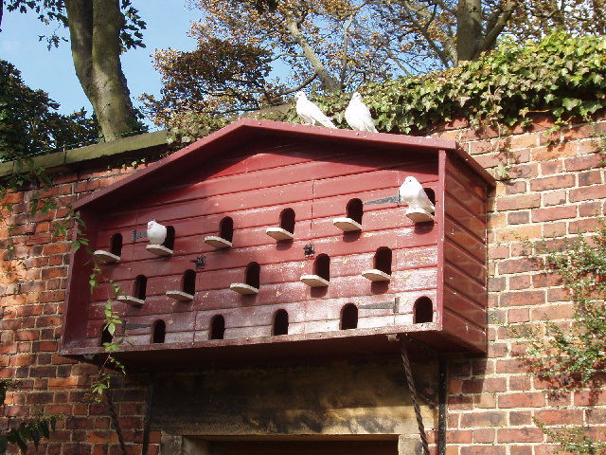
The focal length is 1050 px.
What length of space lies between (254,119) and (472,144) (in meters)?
1.36

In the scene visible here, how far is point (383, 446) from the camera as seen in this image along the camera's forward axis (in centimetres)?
637

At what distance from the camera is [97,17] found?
1056 centimetres

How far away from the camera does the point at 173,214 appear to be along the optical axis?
22.5 feet

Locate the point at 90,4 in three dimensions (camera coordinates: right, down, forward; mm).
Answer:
(-2265, -2376, 11172)

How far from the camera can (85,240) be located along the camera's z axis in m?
6.47

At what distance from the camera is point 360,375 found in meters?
6.22

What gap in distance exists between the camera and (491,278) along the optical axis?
6105 mm

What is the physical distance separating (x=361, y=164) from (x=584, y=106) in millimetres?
1341

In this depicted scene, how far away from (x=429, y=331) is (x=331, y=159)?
1391 millimetres

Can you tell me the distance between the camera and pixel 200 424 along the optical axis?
265 inches

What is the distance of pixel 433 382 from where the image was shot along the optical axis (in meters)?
6.01

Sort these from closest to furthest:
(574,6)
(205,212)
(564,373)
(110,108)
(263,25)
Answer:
(564,373) → (205,212) → (110,108) → (574,6) → (263,25)

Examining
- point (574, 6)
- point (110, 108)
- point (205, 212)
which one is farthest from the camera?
point (574, 6)

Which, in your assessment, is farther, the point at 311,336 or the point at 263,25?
the point at 263,25

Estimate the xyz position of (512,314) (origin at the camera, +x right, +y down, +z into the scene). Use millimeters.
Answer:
(1193, 493, 5965)

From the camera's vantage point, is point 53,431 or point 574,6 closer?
point 53,431

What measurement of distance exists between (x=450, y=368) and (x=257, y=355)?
1190 millimetres

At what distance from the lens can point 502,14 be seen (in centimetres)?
1223

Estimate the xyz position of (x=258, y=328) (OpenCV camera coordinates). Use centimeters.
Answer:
(-27, 60, 620)

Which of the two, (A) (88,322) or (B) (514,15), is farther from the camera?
(B) (514,15)

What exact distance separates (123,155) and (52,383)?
1734 mm

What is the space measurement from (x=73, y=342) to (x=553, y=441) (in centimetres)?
312
